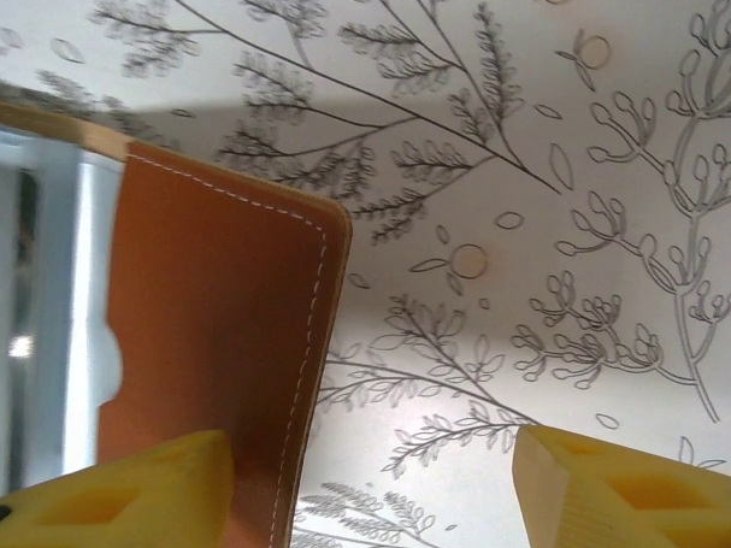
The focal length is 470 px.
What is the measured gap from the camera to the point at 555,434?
0.084 m

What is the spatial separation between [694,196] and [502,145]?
0.048 meters

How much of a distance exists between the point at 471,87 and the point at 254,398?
3.32 inches

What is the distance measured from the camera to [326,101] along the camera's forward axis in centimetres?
10.9

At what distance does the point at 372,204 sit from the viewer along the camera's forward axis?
11.4 cm

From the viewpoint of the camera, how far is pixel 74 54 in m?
0.108

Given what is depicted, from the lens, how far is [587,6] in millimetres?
102

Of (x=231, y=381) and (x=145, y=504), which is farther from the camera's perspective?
(x=231, y=381)

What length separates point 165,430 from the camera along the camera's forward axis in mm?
109

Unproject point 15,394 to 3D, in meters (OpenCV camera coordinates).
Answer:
(-0.093, 0.032, 0.124)

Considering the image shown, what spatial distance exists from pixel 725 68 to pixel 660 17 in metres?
0.019

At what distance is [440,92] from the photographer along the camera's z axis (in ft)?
0.352

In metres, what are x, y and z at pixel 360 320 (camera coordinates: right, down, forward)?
(-0.001, 0.012, 0.122)

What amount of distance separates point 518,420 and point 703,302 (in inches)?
2.19

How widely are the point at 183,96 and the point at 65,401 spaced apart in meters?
0.085

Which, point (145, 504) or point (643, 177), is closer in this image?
point (145, 504)

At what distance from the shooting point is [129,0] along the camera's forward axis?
0.105 metres

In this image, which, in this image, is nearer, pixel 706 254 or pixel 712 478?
pixel 712 478

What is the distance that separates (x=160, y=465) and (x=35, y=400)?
0.073 metres

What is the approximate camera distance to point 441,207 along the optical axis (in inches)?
4.48

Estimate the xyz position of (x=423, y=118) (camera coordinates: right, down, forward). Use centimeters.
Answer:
(1.3, -3.6, 10.9)
